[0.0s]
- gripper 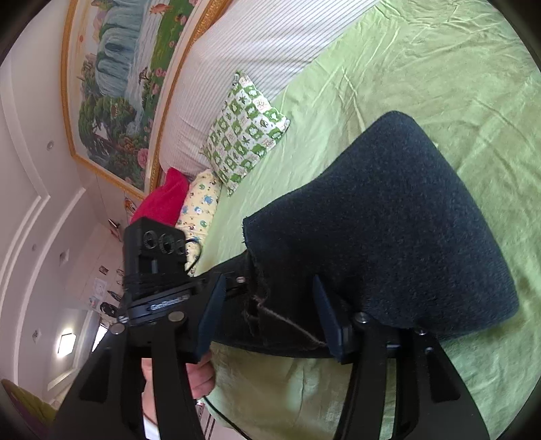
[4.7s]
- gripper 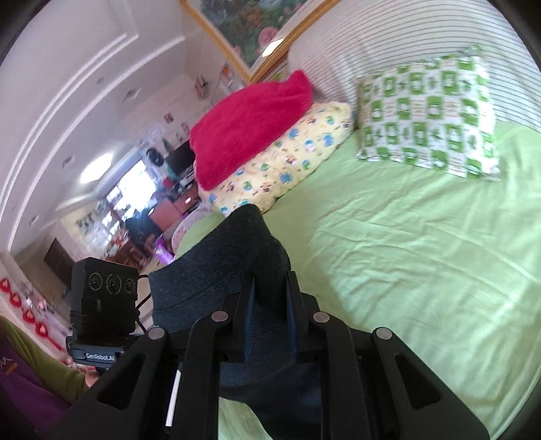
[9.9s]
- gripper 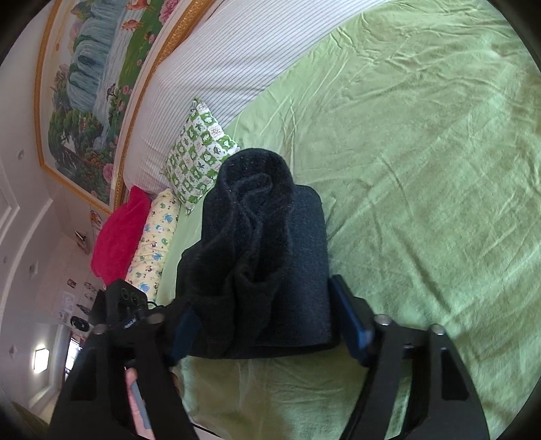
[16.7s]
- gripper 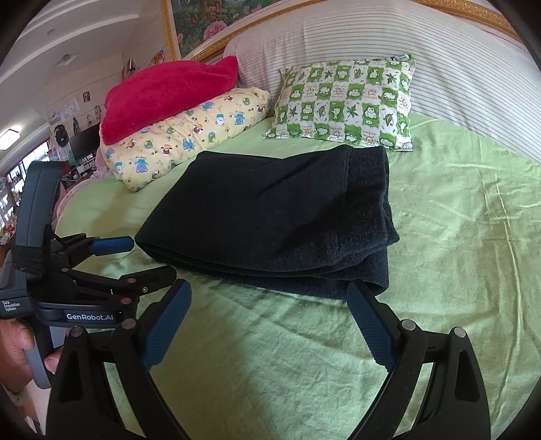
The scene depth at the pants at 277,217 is 16 cm.
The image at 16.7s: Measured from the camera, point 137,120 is 39 cm away.
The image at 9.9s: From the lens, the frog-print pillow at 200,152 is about 56 cm away.
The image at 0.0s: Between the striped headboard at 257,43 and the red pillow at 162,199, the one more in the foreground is the striped headboard.
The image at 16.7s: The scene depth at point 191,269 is 20 cm.
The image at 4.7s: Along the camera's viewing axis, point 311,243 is 38 cm out.
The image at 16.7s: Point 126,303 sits 9 cm from the camera.
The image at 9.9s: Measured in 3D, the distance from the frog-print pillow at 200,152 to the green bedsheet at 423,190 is 58 cm.
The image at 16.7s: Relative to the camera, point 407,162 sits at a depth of 29 cm.
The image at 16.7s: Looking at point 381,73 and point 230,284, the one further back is point 381,73.
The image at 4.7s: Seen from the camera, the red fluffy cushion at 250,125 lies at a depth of 53 cm.
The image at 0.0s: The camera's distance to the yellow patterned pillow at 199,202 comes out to 76 cm.
